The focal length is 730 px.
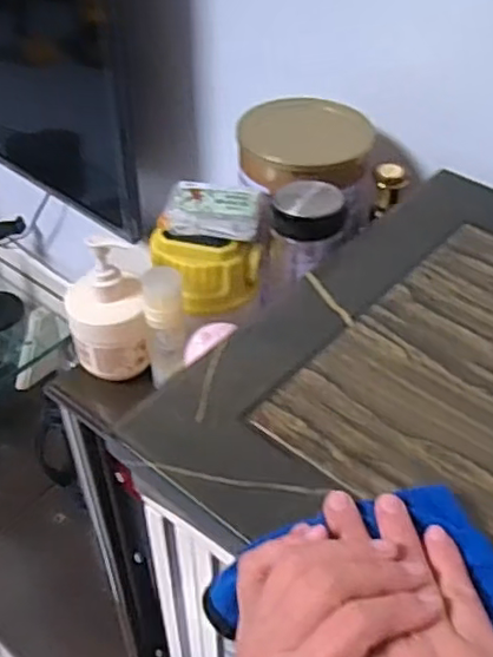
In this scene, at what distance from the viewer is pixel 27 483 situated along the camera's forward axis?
1719 millimetres

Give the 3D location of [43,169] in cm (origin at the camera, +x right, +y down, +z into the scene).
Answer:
(-66.2, -51.8, 237.9)

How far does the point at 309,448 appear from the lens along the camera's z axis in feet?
1.508

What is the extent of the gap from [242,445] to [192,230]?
0.831 ft

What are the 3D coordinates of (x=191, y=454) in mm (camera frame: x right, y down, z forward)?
(-34, 78, 452)

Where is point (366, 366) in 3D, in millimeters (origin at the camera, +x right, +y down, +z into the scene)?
(85, 27, 513)

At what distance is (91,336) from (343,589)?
15.01 inches

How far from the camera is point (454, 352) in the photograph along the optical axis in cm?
52.3

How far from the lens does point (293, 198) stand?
61.0 cm

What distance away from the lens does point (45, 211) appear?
1.376 meters

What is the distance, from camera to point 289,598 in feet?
1.159

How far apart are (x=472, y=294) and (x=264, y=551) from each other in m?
0.293

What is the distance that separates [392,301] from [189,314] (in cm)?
19.6

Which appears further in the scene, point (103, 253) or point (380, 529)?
point (103, 253)

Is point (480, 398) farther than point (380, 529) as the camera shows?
Yes

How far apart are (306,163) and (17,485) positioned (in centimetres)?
129.2

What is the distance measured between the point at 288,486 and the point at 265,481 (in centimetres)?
1.4

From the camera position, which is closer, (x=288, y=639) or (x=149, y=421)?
(x=288, y=639)

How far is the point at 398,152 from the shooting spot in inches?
29.63

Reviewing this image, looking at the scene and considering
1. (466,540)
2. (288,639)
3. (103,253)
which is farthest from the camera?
(103,253)

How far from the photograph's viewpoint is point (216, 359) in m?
0.514

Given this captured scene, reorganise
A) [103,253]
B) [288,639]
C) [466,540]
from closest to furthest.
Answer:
[288,639] < [466,540] < [103,253]

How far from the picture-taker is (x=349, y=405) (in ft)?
1.609
